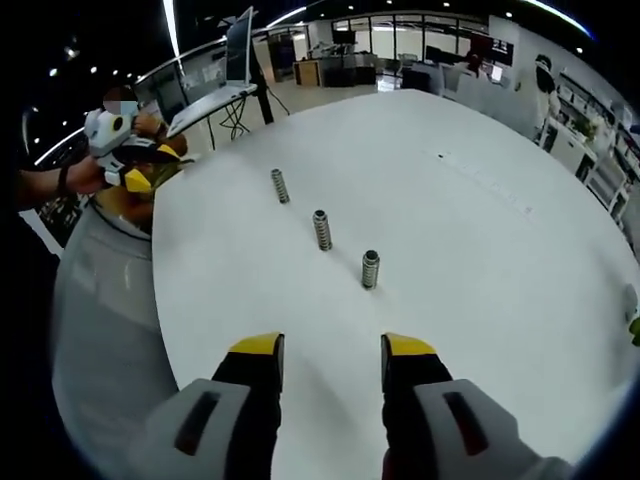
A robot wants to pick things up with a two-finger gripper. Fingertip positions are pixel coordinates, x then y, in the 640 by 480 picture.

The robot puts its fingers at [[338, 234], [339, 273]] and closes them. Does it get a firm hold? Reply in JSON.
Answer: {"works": false, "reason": "misses"}

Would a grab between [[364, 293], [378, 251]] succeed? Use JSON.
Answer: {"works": true}

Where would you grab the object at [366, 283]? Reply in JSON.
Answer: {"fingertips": [[343, 264], [397, 275]]}

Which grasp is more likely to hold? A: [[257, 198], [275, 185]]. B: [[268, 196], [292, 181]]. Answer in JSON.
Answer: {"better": "B", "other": "finger_hits_object"}

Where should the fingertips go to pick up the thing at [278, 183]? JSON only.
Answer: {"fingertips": [[269, 192], [292, 184]]}

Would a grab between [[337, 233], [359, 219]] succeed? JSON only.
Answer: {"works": false, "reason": "finger_hits_object"}

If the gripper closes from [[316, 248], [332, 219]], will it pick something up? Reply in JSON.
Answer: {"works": true}

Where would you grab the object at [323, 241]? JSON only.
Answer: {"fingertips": [[312, 229], [333, 236]]}

